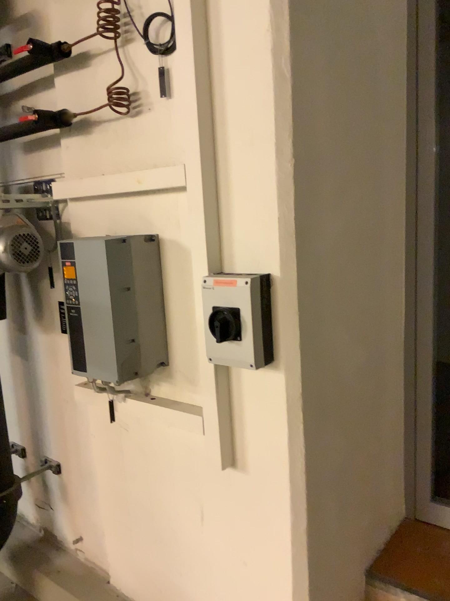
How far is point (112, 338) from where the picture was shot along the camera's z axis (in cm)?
143

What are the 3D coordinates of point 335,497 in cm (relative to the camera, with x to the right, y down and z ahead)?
(34, 62, 151)

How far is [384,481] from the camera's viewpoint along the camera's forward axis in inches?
72.7

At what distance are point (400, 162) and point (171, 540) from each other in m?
1.54

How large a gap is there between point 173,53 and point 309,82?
15.1 inches

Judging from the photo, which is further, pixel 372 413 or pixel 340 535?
pixel 372 413

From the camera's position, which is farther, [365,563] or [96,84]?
[365,563]

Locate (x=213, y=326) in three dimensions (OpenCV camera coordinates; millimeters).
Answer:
(-28, 85, 1309)

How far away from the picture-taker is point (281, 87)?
119 cm

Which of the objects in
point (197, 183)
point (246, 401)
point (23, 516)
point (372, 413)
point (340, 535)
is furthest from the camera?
point (23, 516)

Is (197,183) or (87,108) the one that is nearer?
(197,183)

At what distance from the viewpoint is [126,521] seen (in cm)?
184

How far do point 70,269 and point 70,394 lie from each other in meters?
0.51

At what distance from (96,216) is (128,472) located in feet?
2.98

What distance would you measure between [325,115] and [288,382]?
2.37ft

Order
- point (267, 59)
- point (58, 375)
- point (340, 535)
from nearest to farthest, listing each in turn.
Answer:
point (267, 59) → point (340, 535) → point (58, 375)

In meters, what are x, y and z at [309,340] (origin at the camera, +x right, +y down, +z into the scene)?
(0.23, 0.12, 1.33)

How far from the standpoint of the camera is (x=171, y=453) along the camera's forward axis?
63.8 inches

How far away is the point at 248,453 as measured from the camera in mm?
1424

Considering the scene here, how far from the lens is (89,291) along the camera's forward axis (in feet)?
4.69

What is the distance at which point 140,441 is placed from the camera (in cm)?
170

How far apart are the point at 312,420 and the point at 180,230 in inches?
25.5

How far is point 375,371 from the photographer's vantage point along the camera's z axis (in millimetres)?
1698
